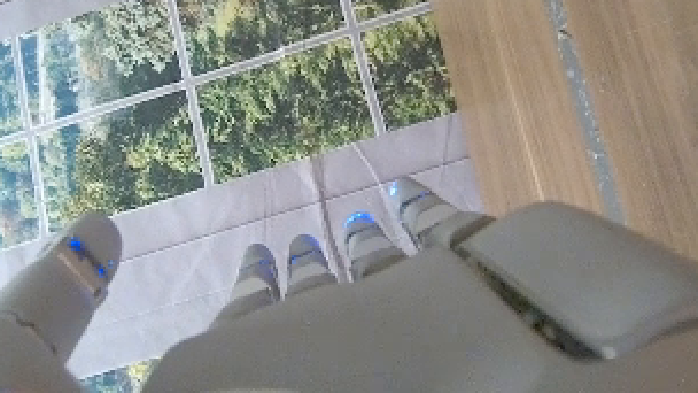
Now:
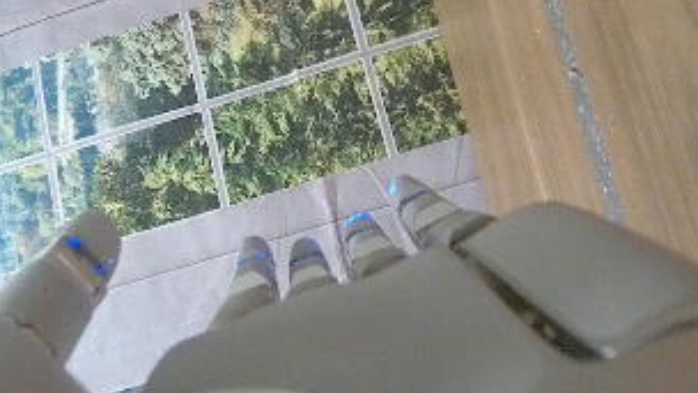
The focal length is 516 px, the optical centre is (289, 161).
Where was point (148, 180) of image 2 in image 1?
[130, 159]
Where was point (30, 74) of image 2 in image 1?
[10, 51]
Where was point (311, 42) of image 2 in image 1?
[298, 18]
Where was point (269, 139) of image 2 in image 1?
[255, 117]
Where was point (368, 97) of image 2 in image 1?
[356, 74]
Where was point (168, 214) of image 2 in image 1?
[152, 194]
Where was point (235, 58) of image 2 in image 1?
[220, 34]
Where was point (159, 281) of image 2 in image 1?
[143, 262]
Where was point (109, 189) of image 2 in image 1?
[90, 169]
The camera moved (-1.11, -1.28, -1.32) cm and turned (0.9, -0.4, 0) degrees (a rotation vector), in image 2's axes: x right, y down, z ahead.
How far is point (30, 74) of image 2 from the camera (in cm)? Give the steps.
In image 1: (10, 51)
Lens distortion: small, but non-square pixels can throw off triangulation
Depth by eye ≈ 64.4 cm
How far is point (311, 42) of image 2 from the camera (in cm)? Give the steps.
In image 1: (298, 18)
Lens distortion: small, but non-square pixels can throw off triangulation
Depth by eye ≈ 60.6 cm
